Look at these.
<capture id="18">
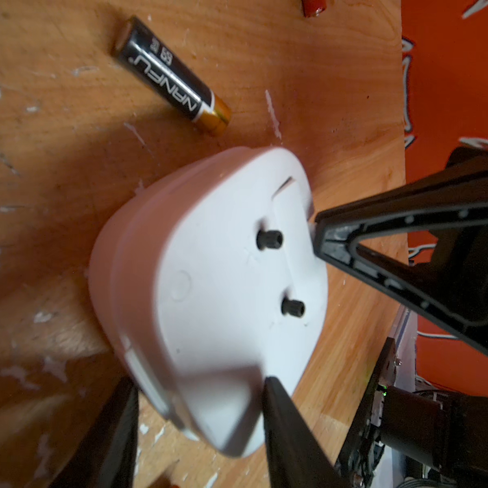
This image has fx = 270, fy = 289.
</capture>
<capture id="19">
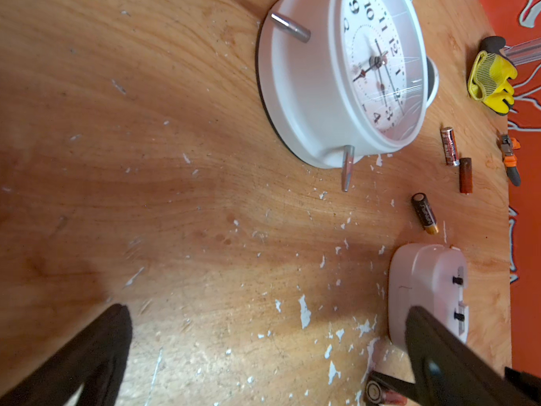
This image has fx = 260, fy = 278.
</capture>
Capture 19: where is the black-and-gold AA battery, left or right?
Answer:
right
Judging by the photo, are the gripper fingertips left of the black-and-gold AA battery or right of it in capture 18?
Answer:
right
